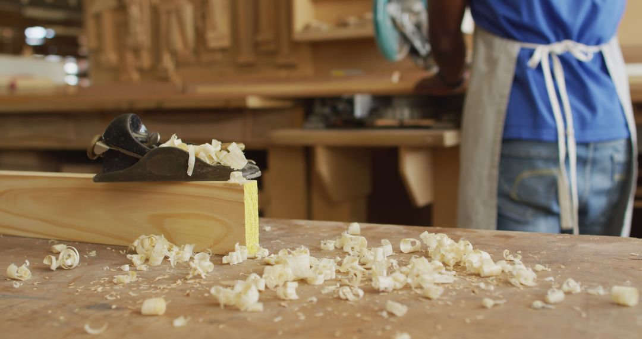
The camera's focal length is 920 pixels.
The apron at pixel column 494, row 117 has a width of 0.56 m.
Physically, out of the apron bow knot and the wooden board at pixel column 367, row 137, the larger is the wooden board.
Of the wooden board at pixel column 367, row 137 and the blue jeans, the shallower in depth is the blue jeans.
